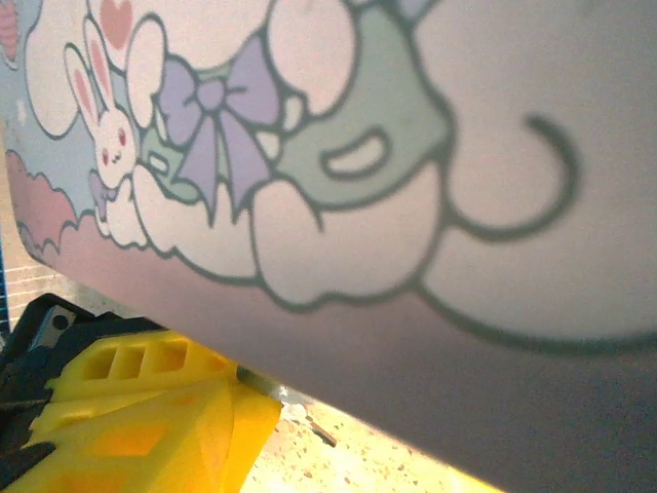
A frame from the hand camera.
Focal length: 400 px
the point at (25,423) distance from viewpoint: 11.4 centimeters
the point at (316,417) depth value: 14.6 centimeters
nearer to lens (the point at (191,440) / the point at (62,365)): the point at (191,440)
